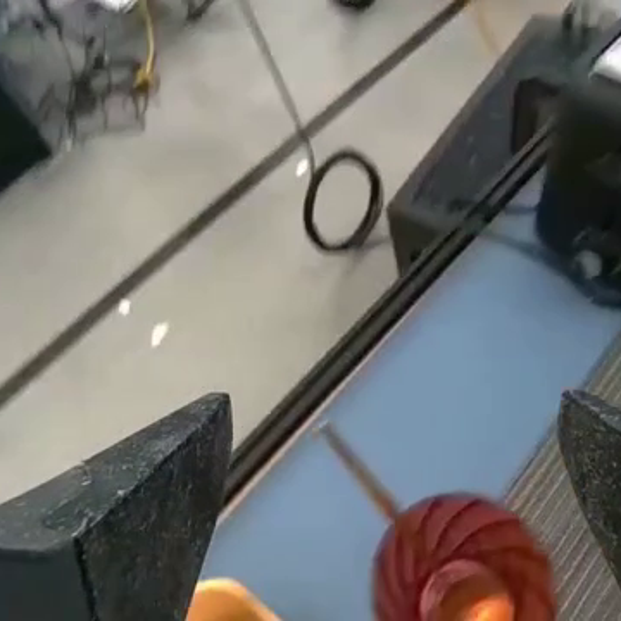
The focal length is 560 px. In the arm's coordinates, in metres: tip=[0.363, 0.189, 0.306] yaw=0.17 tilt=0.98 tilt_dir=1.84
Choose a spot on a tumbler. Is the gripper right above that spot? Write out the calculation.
Tumbler: at (466, 561)
Where the gripper would land: (447, 591)
Error right in the image ≈ 0.010 m
Error up in the image ≈ 0.013 m
Image right, in the arm's axes = (cos(yaw), sin(yaw)) = (cos(0.17), sin(0.17)) = (0.986, 0.169)
Image up, in the arm's axes = (-sin(yaw), cos(yaw)) = (-0.169, 0.986)
Move = error right × image right + error up × image up = 0.010 × (0.986, 0.169) + 0.013 × (-0.169, 0.986) = (0.008, 0.015) m
Goal = tip + move = (0.363, 0.189) + (0.008, 0.015) = (0.371, 0.204) m
Distance to move = √(0.008² + 0.015²) = 0.017 m
Lined up (within 0.02 m)? 0.017 < 0.02, so yes
